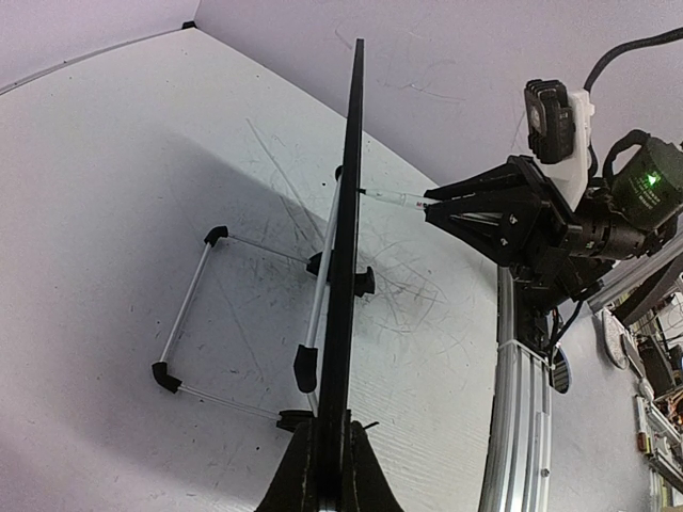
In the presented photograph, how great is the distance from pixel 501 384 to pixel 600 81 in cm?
50.0

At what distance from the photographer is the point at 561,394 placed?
44.2 cm

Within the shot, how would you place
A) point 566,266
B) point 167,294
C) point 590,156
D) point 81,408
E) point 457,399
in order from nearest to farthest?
point 81,408
point 590,156
point 167,294
point 457,399
point 566,266

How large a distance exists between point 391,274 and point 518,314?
0.221 m

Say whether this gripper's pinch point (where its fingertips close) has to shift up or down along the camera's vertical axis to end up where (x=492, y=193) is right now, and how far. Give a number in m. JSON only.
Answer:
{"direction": "up", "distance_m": 0.091}

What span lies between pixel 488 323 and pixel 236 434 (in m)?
0.361

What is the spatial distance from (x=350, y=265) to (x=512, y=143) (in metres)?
0.584

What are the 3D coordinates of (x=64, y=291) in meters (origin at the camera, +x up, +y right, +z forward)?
(-0.033, -0.209, 0.230)

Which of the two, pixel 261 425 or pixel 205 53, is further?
pixel 205 53

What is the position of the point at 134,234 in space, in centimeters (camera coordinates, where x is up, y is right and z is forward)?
(1.4, -17.6, 29.1)

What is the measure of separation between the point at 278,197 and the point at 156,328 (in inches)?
8.11

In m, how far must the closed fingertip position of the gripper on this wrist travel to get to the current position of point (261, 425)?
0.185

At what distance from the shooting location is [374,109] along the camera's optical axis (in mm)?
609

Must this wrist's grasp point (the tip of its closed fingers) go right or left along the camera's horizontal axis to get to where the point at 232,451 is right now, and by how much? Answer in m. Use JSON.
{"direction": "left", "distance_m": 0.073}

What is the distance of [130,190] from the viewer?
31.4 cm

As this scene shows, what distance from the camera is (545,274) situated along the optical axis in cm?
23.5

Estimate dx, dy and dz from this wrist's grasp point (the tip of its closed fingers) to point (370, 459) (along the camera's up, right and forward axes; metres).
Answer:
(0.005, 0.008, -0.022)

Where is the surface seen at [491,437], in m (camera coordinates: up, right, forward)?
(-0.212, 0.179, 0.345)

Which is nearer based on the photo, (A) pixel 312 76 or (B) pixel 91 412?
(B) pixel 91 412

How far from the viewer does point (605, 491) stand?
1.201ft

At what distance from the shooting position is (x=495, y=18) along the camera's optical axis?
1.475 ft

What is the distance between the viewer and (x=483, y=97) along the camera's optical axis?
1.746 ft

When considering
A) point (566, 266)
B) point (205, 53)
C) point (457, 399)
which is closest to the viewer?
point (457, 399)

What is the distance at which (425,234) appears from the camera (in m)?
0.508

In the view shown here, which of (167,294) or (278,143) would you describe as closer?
(167,294)

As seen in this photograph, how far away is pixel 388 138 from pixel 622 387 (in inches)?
28.37

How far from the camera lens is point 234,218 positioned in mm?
357
